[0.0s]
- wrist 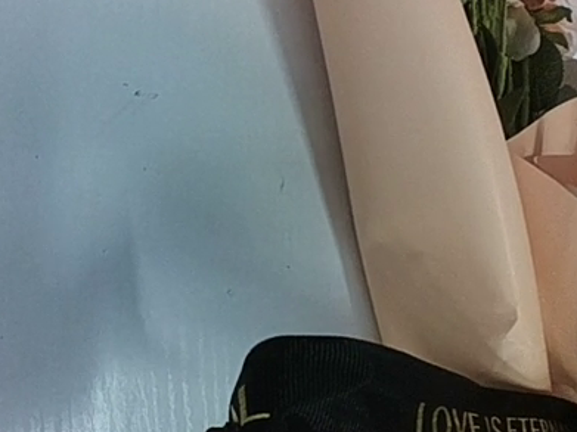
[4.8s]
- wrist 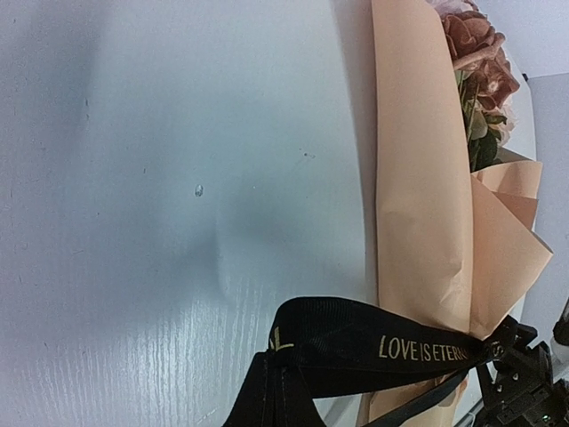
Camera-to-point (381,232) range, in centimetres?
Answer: Approximately 17.7 cm
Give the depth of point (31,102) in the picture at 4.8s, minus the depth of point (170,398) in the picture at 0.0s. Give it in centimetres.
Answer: -5.5 cm
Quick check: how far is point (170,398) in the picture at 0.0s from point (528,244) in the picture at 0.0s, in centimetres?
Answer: Approximately 12.4 cm
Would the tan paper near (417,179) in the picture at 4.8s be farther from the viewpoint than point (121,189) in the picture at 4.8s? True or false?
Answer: True
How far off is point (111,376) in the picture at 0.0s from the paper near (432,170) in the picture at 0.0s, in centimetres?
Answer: Approximately 11.0 cm
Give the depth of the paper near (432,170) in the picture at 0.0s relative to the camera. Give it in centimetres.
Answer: Approximately 14.2 cm
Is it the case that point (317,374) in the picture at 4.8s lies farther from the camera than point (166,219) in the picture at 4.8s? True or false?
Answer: False
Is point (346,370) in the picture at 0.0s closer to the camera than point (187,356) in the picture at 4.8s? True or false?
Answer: True
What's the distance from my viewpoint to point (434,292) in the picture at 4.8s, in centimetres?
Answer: Approximately 15.3 cm
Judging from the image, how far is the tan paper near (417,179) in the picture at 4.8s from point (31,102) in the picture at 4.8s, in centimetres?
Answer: Approximately 19.1 cm
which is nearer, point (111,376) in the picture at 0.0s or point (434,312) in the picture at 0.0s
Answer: Point (111,376) in the picture at 0.0s
